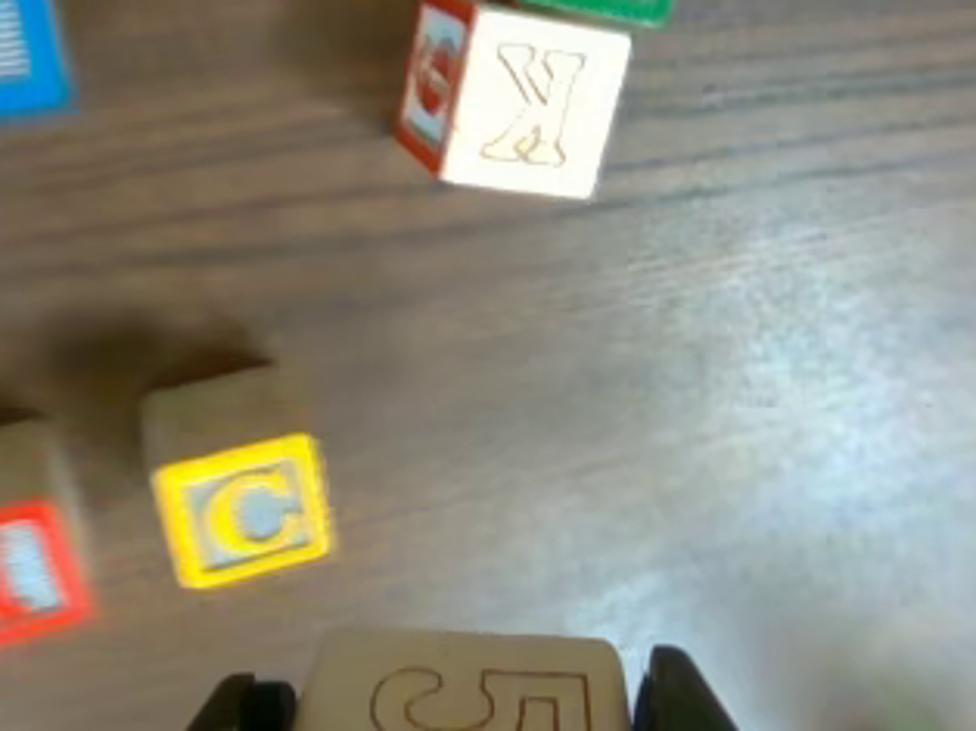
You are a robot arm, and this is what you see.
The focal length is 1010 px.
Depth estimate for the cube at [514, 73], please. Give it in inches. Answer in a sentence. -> In this image, the depth of the cube at [514, 73] is roughly 6.8 in.
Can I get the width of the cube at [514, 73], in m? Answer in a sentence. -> From the image, the width of the cube at [514, 73] is estimated at 0.039 m.
